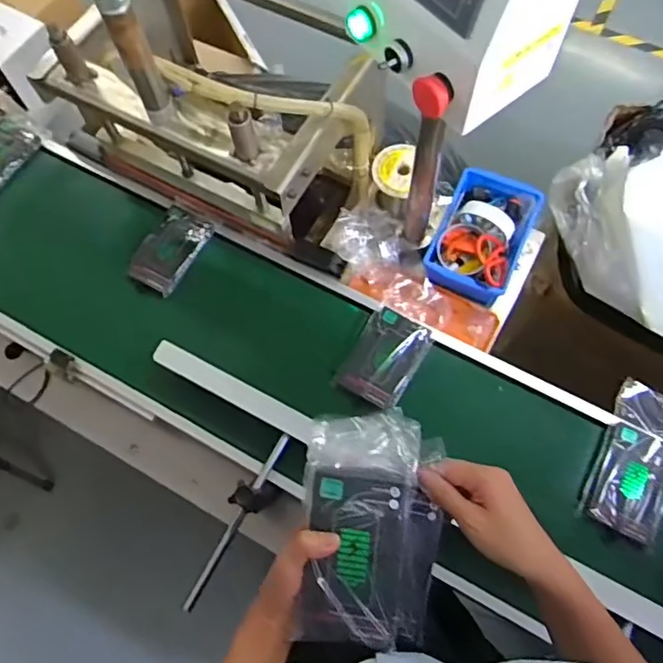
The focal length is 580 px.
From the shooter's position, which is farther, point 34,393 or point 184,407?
point 34,393

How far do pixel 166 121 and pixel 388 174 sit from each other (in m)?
0.35

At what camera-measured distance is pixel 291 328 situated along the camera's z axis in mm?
832

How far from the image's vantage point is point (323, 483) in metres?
0.48

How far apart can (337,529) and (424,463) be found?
0.314 ft

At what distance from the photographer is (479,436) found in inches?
29.68

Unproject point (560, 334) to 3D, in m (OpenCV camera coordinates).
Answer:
(0.477, 0.005, 1.199)

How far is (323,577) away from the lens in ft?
1.56

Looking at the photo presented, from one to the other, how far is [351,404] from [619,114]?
0.90 meters

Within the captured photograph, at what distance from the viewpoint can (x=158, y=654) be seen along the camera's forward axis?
4.245ft

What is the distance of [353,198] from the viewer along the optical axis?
36.40 inches

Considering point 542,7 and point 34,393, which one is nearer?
point 542,7

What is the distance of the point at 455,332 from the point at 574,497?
294mm

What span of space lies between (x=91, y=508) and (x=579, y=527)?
1.13 m

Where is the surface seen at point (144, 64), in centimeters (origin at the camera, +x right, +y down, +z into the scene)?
(-21.0, -30.0, 64.7)

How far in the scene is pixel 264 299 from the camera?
847 millimetres

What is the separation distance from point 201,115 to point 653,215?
0.93m

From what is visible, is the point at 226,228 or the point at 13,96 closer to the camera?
the point at 226,228

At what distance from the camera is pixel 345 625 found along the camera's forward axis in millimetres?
471

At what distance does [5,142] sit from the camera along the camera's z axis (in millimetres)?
923

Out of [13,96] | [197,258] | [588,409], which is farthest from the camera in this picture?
[13,96]

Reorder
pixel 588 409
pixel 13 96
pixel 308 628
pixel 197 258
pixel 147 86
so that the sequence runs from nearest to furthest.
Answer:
pixel 308 628 → pixel 147 86 → pixel 588 409 → pixel 197 258 → pixel 13 96

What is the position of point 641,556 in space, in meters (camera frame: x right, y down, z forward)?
(0.363, 0.264, 0.675)
